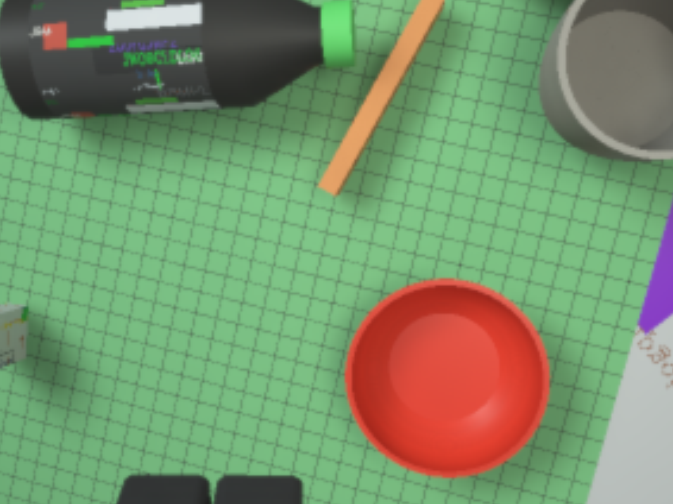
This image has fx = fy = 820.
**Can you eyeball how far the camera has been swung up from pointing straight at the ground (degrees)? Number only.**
7

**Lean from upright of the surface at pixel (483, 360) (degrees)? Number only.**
90

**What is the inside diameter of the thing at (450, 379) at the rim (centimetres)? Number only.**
9

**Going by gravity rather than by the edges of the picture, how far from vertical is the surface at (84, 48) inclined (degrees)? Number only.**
82

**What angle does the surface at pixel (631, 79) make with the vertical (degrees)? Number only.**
90

